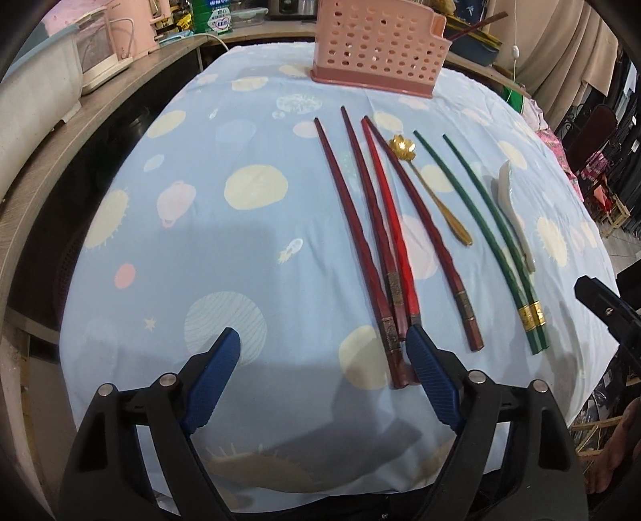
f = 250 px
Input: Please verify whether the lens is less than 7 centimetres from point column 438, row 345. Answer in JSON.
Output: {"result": false}
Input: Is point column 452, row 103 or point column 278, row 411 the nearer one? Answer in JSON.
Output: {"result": "point column 278, row 411"}
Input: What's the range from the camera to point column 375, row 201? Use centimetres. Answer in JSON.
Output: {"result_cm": 16.9}
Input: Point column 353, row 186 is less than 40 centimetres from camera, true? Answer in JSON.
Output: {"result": true}
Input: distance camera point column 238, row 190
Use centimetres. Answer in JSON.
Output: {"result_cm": 16.9}
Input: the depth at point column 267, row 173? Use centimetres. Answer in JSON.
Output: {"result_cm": 17.9}
